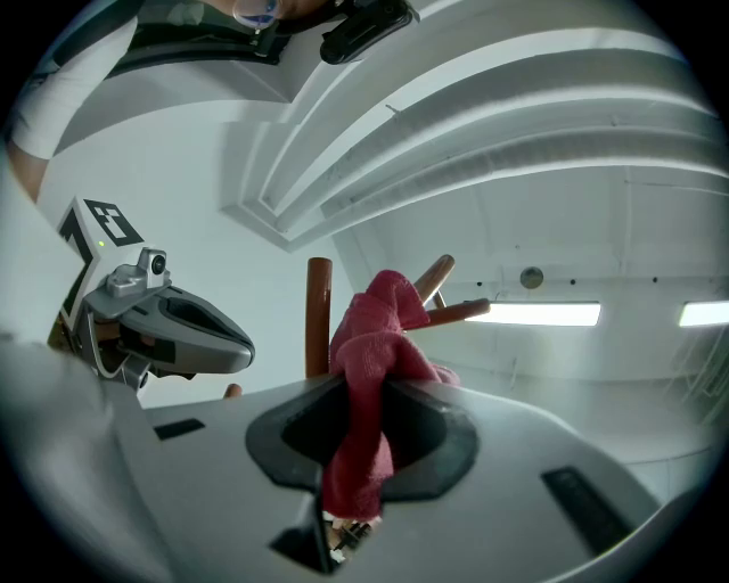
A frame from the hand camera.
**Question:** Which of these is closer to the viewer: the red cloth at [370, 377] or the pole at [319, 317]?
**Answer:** The red cloth is nearer the lens.

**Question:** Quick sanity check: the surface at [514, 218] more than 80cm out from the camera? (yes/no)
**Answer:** Yes

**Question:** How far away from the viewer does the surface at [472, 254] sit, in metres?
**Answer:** About 1.503m.

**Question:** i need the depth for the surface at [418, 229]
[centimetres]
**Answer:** The surface at [418, 229] sits about 173.8cm away.

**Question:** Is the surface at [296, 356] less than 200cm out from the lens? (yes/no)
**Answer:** Yes

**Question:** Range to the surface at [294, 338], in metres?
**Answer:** I'd say 1.328m.

